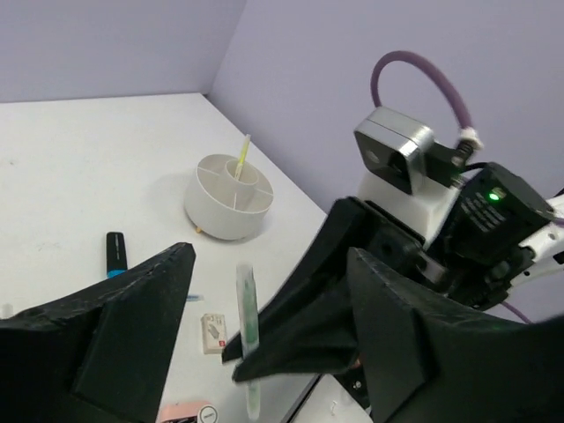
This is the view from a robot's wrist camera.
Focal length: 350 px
Question: The whitish eraser seen at (214,330) width?
[A] 3.2 centimeters [B] 6.5 centimeters [C] 26.0 centimeters [D] 13.0 centimeters
Answer: [A]

Question: How far apart are the whitish eraser seen at (214,330) and the blue-ended marker seen at (116,257) in real space, point to point?
[A] 11.7 centimeters [B] 7.8 centimeters [C] 17.4 centimeters
Answer: [C]

Question: What's the real length of the whitish eraser seen at (214,330), longest dimension?
[A] 3.7 centimeters [B] 5.4 centimeters
Answer: [B]

Question: depth of the whitish eraser seen at (214,330)
[A] 93.9 centimeters [B] 49.1 centimeters
Answer: [B]

